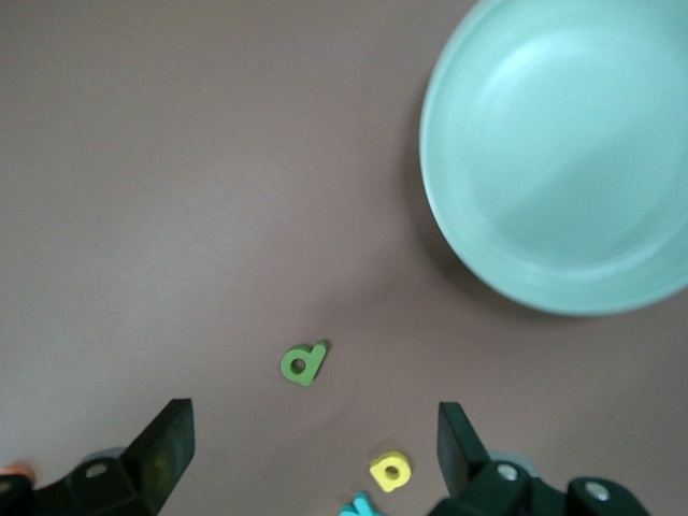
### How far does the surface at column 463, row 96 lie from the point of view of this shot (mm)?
Maybe 240 millimetres.

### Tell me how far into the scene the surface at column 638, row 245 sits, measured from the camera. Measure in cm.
Its depth is about 25.4 centimetres.

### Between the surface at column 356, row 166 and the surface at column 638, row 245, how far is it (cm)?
18.1 centimetres

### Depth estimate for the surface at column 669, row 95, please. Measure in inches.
About 9.4 inches.

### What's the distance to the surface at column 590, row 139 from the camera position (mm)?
Somewhere near 247 millimetres.

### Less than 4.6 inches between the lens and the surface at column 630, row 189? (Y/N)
N

